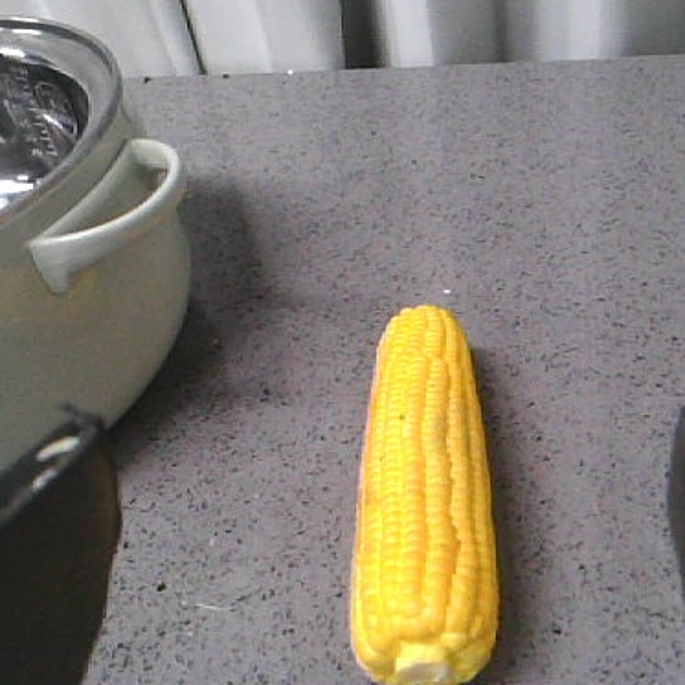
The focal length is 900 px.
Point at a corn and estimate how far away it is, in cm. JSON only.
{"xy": [425, 548], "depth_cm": 29.1}
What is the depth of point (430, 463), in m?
0.32
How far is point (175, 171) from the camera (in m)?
0.35
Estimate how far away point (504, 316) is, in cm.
44.3
